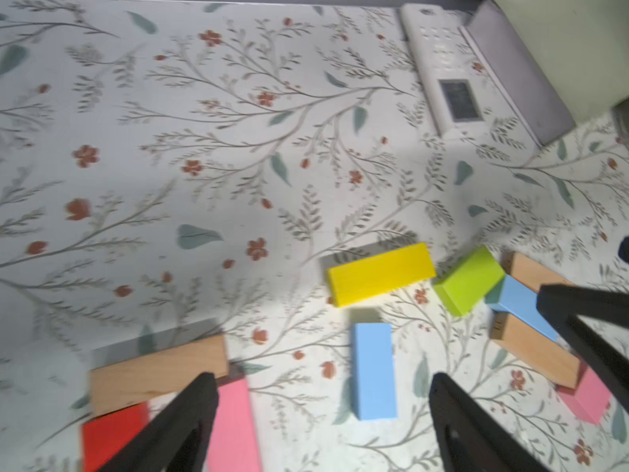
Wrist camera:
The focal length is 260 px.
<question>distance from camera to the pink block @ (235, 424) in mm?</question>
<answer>166 mm</answer>
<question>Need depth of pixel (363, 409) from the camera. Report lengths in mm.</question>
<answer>182 mm</answer>
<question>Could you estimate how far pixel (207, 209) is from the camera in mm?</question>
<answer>211 mm</answer>
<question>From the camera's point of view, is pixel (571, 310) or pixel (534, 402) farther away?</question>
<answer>pixel (534, 402)</answer>
